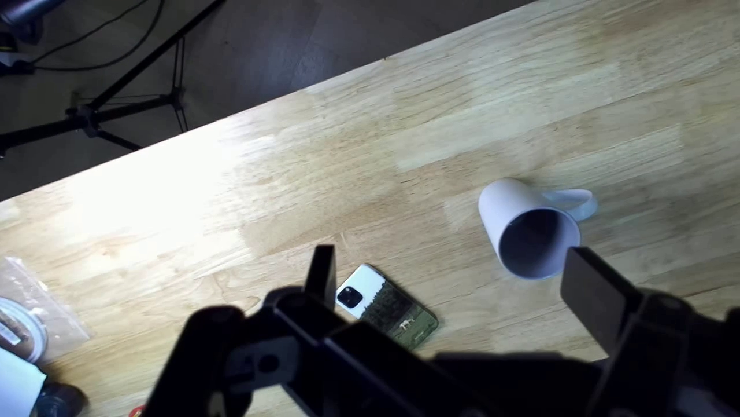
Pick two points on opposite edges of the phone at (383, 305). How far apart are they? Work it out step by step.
True size: about 15.0 cm
Opposite edges: (346, 279), (428, 336)
Apparent size = sqrt((428 - 346)^2 + (336 - 279)^2) = 100 px
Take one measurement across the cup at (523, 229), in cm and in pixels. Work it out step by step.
True size: about 10.5 cm
Opposite edges: (483, 223), (580, 238)
Apparent size = sqrt((580 - 483)^2 + (238 - 223)^2) = 98 px
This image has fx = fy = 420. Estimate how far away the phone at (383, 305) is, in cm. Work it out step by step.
Depth = focal length * true size / apparent size = 420 * 15.0 / 100 = 63.0 cm
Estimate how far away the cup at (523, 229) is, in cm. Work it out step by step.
Depth = focal length * true size / apparent size = 420 * 10.5 / 98 = 45.0 cm
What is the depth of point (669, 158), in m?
0.53
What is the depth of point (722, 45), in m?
0.48
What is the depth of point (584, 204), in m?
0.45
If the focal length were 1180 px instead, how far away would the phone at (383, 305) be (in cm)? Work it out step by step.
Depth = focal length * true size / apparent size = 1180 * 15.0 / 100 = 177.0 cm
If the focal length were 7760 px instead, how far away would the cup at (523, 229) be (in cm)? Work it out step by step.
Depth = focal length * true size / apparent size = 7760 * 10.5 / 98 = 831.4 cm
